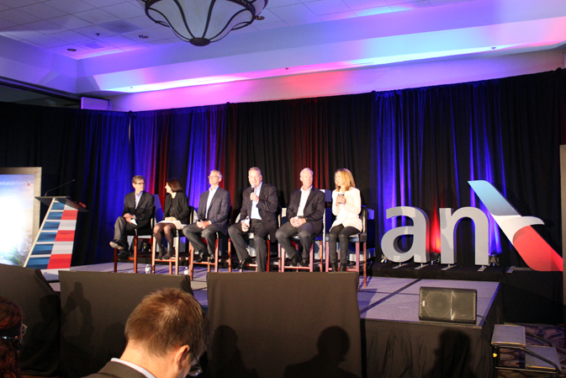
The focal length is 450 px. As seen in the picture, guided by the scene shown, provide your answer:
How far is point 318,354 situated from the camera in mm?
2311

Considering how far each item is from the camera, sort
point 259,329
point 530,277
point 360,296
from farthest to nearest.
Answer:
point 530,277, point 360,296, point 259,329

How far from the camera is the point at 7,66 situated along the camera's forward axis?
634 cm

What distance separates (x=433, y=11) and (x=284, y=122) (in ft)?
7.89

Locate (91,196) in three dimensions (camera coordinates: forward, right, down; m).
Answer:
(7.21, -3.10, 0.12)

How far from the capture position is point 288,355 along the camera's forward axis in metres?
2.36

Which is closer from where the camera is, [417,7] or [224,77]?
[417,7]

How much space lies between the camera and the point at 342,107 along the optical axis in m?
6.14

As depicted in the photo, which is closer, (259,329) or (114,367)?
(114,367)

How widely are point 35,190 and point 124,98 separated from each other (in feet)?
8.08

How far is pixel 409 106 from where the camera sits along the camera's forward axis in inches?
230

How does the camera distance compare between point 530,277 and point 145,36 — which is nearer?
point 530,277

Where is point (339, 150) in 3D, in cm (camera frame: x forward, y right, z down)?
(616, 78, -53)

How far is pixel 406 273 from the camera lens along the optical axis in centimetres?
504

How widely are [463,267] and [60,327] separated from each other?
4279 mm

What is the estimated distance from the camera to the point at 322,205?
16.3ft

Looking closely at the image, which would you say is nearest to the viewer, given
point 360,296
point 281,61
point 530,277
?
point 360,296

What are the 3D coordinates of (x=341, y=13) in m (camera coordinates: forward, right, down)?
(5.61, 0.73, -2.20)

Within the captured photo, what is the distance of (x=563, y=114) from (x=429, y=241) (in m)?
2.07

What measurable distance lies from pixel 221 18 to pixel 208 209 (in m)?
2.39

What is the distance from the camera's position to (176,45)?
6.66 m

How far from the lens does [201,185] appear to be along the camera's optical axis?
693 centimetres

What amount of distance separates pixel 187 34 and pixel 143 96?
404 cm
